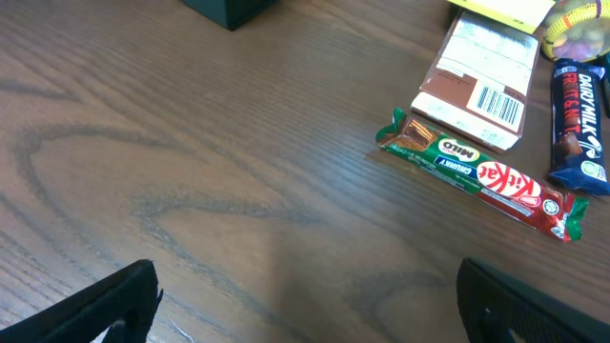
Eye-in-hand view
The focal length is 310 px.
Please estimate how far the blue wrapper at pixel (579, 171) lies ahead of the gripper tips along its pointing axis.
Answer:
4.7 in.
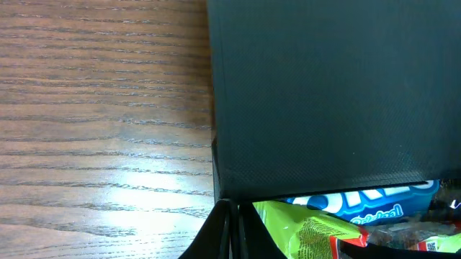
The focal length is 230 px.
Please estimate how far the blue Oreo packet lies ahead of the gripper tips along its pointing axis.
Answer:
1.1 in.
